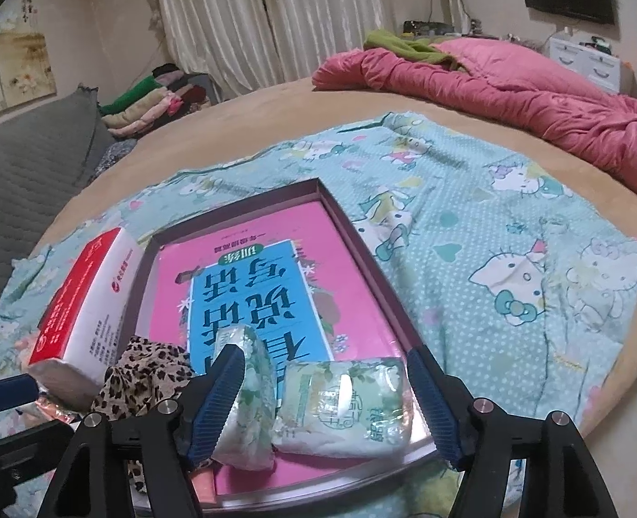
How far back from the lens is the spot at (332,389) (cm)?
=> 14.0 centimeters or so.
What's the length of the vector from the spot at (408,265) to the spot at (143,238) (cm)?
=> Approximately 40.2 centimeters.
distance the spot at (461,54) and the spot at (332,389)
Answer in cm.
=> I'd say 104.7 centimeters.
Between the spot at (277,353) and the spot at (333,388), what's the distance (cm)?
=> That's roughly 6.9 centimeters.
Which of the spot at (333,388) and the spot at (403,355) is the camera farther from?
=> The spot at (403,355) is more distant.
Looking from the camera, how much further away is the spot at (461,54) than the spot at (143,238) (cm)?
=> by 27.7 centimeters
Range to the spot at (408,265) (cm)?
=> I'd say 22.6 centimeters.
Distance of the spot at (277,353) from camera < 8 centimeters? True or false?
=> false
